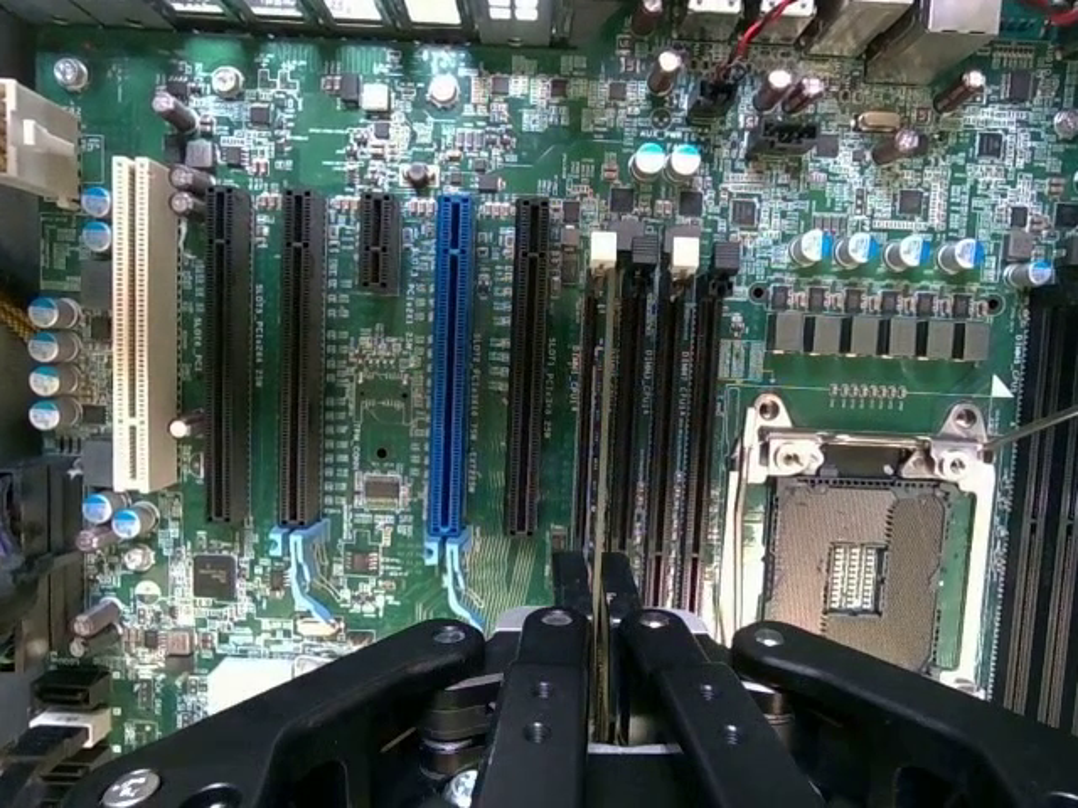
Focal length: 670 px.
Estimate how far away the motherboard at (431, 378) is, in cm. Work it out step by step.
Physical size ≈ 27.2 cm
Edge pixels: (35, 390), (1025, 361)
Size in the image = √((1025 − 35)² + (390 − 361)²) = 990 px
Distance from the camera = focal length × physical size / size in the image = 670 × 27.2 / 990 = 18.4 cm
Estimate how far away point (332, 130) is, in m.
0.179
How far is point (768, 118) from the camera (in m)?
0.174
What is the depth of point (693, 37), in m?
0.176
